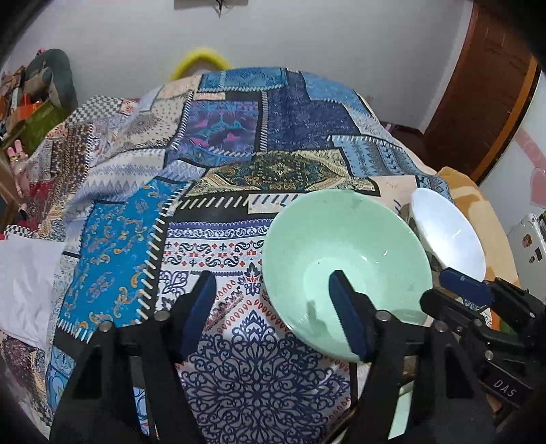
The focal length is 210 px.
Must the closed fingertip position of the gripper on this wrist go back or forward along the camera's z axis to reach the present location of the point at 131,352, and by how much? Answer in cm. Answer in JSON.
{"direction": "back", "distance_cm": 7.5}

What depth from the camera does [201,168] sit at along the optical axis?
1.059ft

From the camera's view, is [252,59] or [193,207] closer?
[193,207]

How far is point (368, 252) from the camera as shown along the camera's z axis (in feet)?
0.622

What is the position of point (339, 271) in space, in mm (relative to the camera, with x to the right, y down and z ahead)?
(36, 28, 111)

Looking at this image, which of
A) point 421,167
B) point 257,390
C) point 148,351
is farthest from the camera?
point 421,167

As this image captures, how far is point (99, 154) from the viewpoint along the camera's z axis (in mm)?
459

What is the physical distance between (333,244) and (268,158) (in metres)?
0.201

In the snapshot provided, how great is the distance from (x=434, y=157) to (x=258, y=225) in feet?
7.394

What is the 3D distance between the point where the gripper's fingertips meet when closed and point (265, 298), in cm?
5.0

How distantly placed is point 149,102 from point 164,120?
12.2cm

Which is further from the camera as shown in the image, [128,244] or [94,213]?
[94,213]

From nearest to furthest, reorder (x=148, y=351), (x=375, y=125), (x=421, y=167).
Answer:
(x=148, y=351)
(x=421, y=167)
(x=375, y=125)

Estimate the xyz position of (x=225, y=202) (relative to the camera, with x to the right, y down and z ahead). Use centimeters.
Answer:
(-5.2, -2.0, 22.4)

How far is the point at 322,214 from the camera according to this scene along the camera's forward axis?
0.182 meters

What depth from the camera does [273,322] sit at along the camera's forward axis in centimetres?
15.7

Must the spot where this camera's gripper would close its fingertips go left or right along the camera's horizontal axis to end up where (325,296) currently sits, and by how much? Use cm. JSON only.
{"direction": "right", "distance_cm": 4.5}

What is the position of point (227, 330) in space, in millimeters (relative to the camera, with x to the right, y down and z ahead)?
(-38, 90, 154)

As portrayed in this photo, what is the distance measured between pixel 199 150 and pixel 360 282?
32.8 centimetres

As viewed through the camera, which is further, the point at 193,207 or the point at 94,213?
the point at 94,213

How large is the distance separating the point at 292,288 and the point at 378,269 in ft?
0.285

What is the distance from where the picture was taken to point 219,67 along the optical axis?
38.89 inches

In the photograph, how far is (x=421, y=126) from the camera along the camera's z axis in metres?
1.681

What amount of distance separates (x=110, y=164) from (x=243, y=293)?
0.354m

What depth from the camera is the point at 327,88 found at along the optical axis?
50.7 cm

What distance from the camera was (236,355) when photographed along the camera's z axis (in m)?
0.142

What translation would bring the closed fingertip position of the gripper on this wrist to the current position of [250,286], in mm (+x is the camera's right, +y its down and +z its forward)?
(-20, 22, 46)
